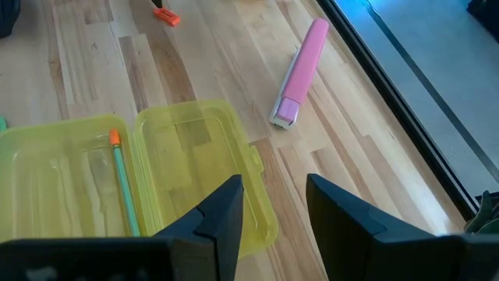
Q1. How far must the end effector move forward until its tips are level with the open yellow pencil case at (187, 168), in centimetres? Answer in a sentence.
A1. Along the tool axis, the open yellow pencil case at (187, 168) sits beyond the tool tip by 21.6 centimetres.

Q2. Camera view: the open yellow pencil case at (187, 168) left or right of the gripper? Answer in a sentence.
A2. In the photo, the open yellow pencil case at (187, 168) is found to the left of the gripper.

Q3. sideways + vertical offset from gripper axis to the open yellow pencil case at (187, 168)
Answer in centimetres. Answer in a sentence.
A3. In gripper coordinates, pointing the fingers straight at the open yellow pencil case at (187, 168) calls for a shift of 10.3 centimetres to the left and 10.2 centimetres down.

